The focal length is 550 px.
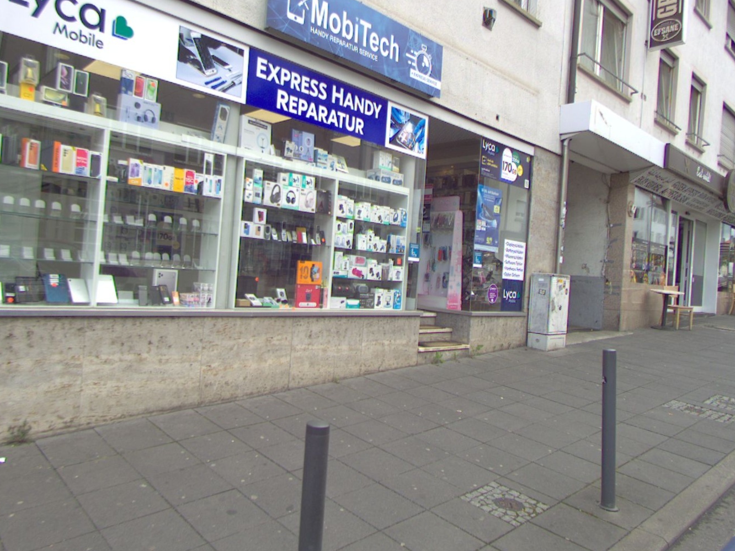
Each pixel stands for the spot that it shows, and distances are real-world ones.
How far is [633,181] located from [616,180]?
0.29 m

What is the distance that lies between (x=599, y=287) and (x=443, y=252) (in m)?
4.77

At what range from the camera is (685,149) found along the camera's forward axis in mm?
11147

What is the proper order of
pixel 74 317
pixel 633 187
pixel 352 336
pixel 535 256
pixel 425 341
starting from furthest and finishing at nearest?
pixel 633 187 > pixel 535 256 > pixel 425 341 > pixel 352 336 > pixel 74 317

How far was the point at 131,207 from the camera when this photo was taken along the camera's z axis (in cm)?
655

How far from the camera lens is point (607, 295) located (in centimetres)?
1118

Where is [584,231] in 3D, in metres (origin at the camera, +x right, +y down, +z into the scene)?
(4.35, -0.87, 11.58)

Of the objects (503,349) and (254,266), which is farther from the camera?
(254,266)

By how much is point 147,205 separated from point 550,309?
5804 millimetres

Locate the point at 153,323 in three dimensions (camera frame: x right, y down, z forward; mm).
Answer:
(-1675, 364, 4144)

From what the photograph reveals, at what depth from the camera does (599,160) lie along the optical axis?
1042 centimetres

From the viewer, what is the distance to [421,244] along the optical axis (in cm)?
669

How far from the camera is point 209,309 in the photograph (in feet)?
14.7

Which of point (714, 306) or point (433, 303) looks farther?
point (714, 306)

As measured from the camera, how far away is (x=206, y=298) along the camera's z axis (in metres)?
4.60

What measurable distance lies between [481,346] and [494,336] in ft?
1.05

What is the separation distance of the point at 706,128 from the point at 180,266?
14.2m

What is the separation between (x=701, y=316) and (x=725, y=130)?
493cm

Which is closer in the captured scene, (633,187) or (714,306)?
(633,187)

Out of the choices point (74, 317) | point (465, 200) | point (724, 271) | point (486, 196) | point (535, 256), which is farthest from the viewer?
point (724, 271)

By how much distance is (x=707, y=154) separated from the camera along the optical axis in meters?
14.3

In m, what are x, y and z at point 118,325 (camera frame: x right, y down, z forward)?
(-1.88, 0.36, 3.98)

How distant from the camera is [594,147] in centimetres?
958
